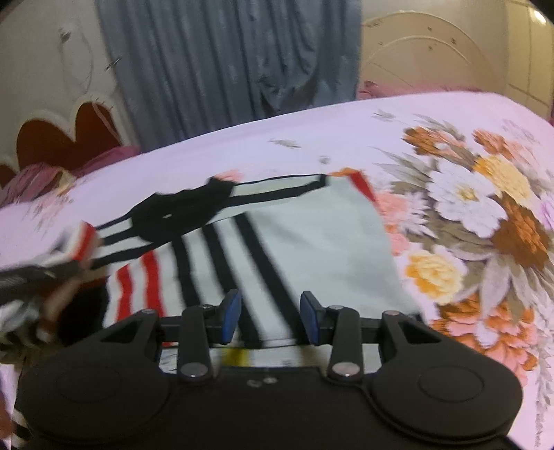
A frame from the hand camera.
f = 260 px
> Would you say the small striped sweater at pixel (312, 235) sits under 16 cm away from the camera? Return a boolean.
false
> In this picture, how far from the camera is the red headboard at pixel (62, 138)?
120.8 cm
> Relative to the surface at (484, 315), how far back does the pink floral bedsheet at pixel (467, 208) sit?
8.8 cm
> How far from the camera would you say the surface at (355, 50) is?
111.8 cm
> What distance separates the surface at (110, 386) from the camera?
4.4 cm
